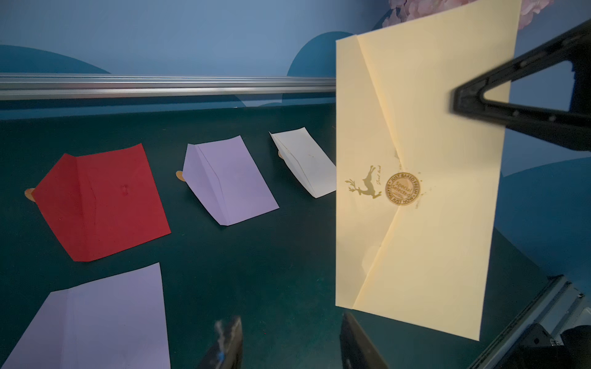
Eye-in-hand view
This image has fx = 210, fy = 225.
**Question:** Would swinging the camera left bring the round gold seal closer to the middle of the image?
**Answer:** no

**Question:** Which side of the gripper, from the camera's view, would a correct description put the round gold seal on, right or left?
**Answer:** right

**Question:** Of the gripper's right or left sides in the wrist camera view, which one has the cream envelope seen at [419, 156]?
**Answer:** right

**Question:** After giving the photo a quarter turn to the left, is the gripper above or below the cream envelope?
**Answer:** below

